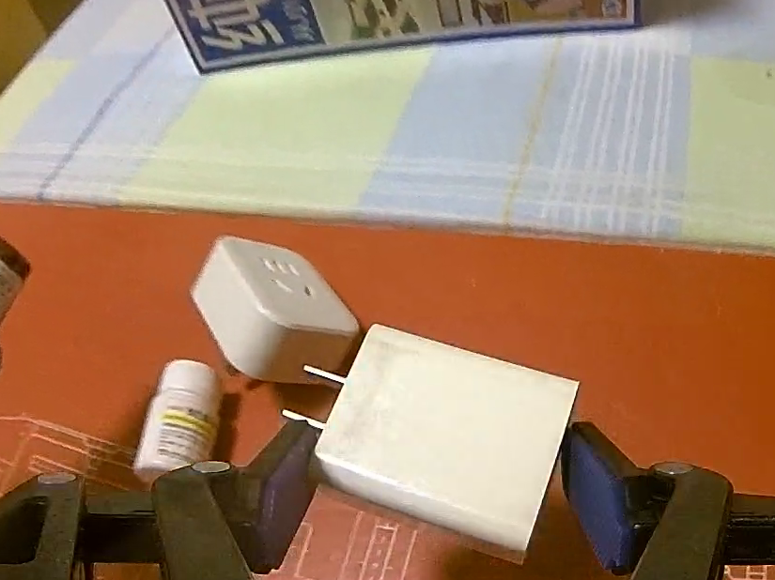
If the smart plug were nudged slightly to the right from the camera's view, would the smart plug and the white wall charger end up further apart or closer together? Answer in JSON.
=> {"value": "closer together"}
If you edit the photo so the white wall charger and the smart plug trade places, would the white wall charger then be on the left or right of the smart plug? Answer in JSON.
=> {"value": "left"}
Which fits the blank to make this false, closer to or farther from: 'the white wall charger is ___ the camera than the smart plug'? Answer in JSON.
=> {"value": "farther from"}
